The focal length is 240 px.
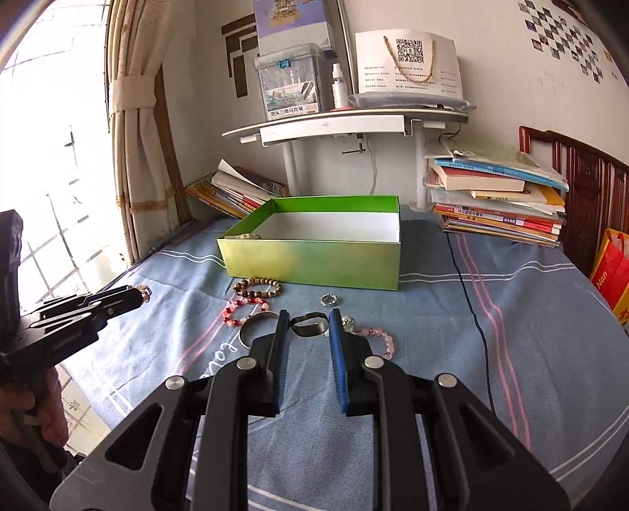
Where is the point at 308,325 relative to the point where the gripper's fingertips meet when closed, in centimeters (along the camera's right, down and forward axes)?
(-0.3, 0.2, 0.1)

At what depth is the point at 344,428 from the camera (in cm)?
16.5

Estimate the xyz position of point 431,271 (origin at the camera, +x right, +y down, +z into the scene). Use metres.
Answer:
(0.185, 0.024, 0.340)

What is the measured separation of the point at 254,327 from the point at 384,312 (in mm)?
163

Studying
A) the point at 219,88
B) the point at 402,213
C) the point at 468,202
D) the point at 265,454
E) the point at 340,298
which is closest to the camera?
the point at 265,454

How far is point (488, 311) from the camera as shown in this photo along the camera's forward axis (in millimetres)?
241

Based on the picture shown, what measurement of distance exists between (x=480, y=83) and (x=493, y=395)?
0.703 meters

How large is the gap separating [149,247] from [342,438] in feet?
2.049

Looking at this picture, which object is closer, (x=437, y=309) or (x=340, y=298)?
(x=437, y=309)

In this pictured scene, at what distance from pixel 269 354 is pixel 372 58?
0.579m

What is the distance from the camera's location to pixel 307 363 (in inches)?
9.26

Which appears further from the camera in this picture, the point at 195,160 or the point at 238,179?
the point at 195,160

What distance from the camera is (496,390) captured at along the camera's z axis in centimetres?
15.4

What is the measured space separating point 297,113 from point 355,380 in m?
0.541

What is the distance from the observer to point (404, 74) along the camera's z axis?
0.382 meters

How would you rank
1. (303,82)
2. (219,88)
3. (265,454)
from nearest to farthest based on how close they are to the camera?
(265,454) → (303,82) → (219,88)

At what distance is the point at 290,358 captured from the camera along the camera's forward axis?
0.243 m

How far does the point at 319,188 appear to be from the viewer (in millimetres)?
705

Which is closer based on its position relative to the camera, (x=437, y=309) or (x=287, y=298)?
(x=437, y=309)

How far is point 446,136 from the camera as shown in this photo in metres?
0.465

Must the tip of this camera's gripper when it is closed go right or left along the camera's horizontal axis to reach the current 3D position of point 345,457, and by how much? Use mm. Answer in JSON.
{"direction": "right", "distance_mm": 27}

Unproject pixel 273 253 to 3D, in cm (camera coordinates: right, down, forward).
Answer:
(-5.4, -0.3, 34.5)

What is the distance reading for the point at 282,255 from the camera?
341mm

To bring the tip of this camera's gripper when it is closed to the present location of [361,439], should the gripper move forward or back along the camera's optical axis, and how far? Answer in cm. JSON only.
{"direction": "forward", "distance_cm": 2.4}

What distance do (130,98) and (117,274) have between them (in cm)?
49.8

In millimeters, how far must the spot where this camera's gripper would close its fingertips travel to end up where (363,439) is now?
123

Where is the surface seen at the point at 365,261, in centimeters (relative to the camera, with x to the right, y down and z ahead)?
(6.9, 0.8, 30.5)
